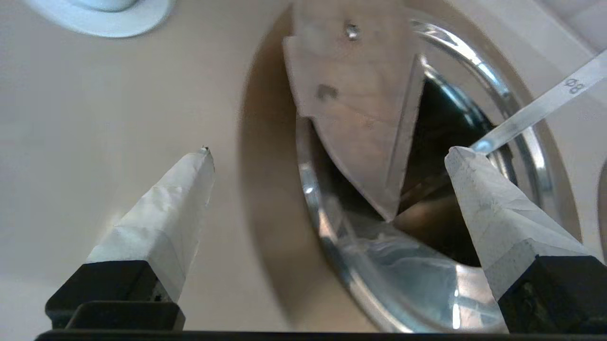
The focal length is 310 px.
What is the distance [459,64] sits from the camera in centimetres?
25.5

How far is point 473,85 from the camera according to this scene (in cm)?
25.7

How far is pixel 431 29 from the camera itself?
0.817 feet

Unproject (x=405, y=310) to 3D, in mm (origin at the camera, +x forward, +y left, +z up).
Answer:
(162, -53, -72)

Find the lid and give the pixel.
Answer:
[350,109]

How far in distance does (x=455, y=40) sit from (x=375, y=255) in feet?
0.643

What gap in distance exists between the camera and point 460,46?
0.253 metres

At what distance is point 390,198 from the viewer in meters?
0.179

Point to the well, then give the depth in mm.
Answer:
(446, 123), 252 mm

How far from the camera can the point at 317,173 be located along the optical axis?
168mm

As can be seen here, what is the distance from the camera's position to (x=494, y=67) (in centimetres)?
26.1

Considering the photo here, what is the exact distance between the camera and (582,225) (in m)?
0.287

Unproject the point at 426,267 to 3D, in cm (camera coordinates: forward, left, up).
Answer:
(17.8, -7.1, -5.4)
